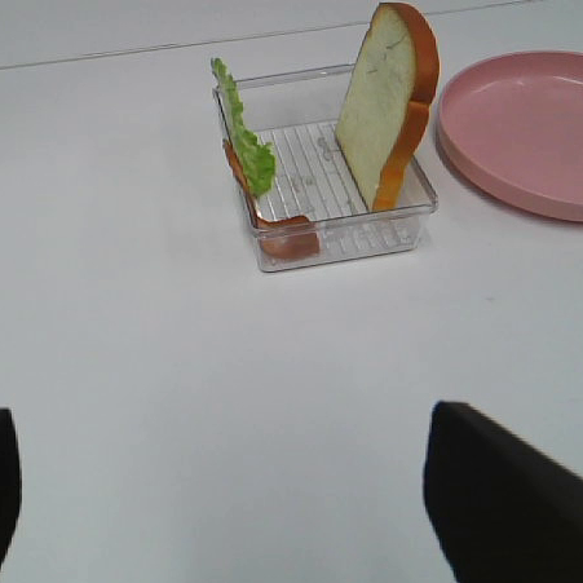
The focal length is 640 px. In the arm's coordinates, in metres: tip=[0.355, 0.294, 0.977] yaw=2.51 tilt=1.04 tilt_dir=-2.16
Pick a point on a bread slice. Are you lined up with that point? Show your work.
Bread slice: pixel (384, 115)
Spot straight below the gripper: below the image
Offset right in the image ≈ 0.115 m
Offset up in the image ≈ 0.338 m
Image right, in the arm's axes = (cos(yaw), sin(yaw)) = (cos(2.51), sin(2.51)) = (-0.807, 0.590)
Image up, in the arm's axes = (-sin(yaw), cos(yaw)) = (-0.590, -0.807)
Move = offset right · image right + offset up · image up = 0.115 · (-0.807, 0.590) + 0.338 · (-0.590, -0.807) = (-0.292, -0.205) m
Target = tip + move = (0.355, 0.294) + (-0.292, -0.205) = (0.063, 0.089) m
Length of the move = √((-0.292)² + (-0.205)²) = 0.357 m
Lined up (within 0.02 m)? 0.357 ≥ 0.02, so no
